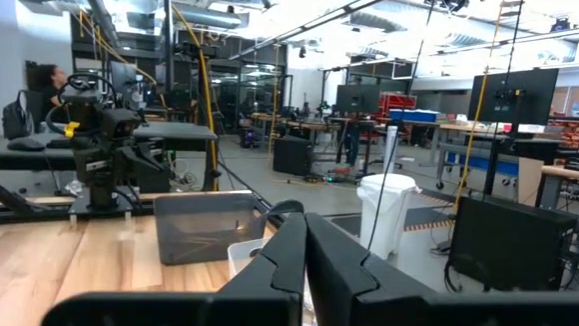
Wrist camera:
Who's closer to the camera, the point at (x=328, y=190) or the point at (x=378, y=261)? the point at (x=378, y=261)
How far apart are the point at (x=378, y=261) and the point at (x=183, y=262) in real space, point to point? 0.53 m
Find the distance between the point at (x=301, y=26) and the camera. 4.87 m
Is the point at (x=471, y=29) further away from the camera than the point at (x=188, y=256)? yes
Could you figure out which of the point at (x=183, y=262) and the point at (x=446, y=138) is farther away? the point at (x=446, y=138)
Kindly provide the distance between the point at (x=188, y=256) and the point at (x=301, y=26). 4.87 m
What's the 3D distance the point at (x=328, y=190) to the point at (x=471, y=29)? 3.34 m
